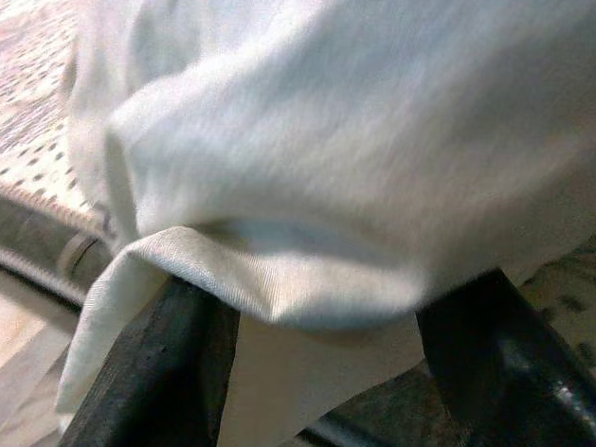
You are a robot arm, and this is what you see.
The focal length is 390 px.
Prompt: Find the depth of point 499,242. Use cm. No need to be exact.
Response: 6

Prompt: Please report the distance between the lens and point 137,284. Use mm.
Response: 74

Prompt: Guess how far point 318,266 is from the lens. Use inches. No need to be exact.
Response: 3

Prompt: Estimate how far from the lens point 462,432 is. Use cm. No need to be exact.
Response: 7

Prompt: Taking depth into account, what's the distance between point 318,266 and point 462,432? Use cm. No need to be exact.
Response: 4

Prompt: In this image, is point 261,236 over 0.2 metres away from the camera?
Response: No

